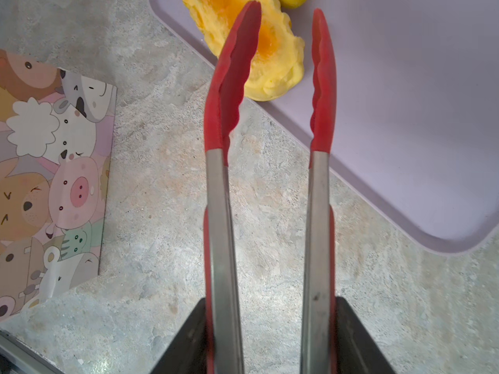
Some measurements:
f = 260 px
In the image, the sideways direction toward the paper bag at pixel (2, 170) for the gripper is left.
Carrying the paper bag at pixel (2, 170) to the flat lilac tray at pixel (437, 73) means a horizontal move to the right in the frame.
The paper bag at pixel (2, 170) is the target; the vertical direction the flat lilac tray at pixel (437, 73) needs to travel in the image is down.
